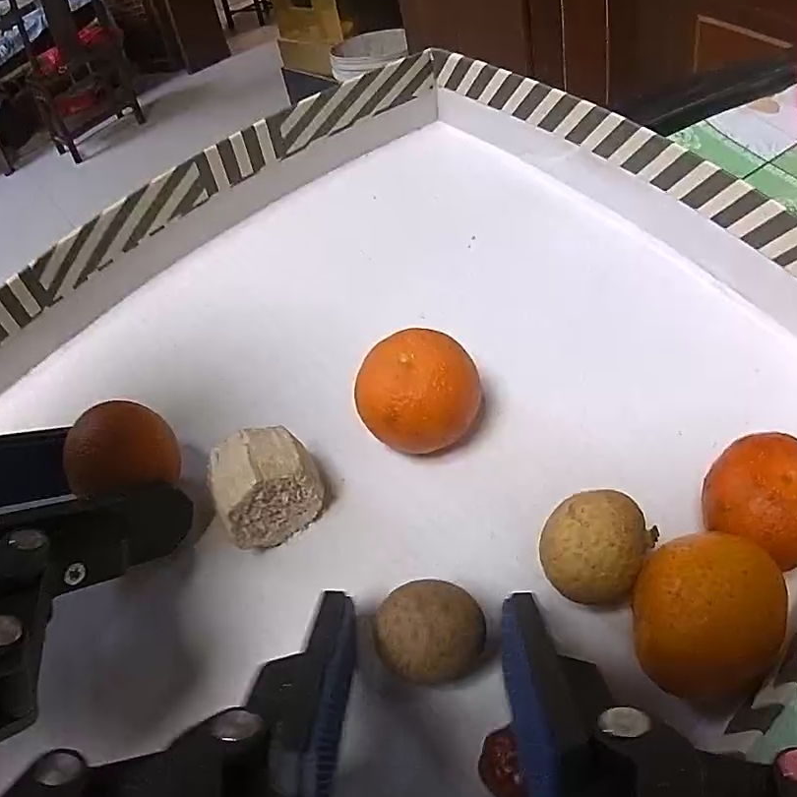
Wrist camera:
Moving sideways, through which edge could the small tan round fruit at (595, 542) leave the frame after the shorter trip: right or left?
Right
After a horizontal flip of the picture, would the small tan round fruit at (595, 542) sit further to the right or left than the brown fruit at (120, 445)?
Left
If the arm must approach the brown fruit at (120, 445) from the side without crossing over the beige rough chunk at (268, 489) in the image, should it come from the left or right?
Left
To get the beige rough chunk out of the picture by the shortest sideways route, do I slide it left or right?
Left
